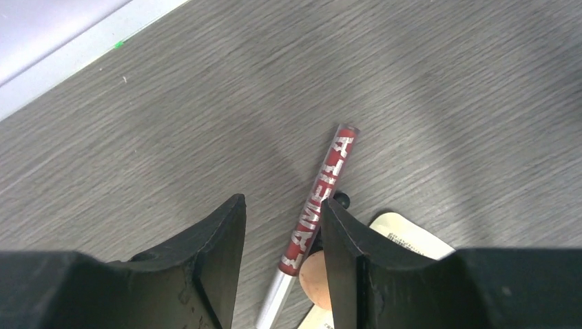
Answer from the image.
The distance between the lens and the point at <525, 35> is 0.172 m.
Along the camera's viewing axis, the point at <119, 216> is 0.192 m out.
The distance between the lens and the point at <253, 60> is 0.184 m.
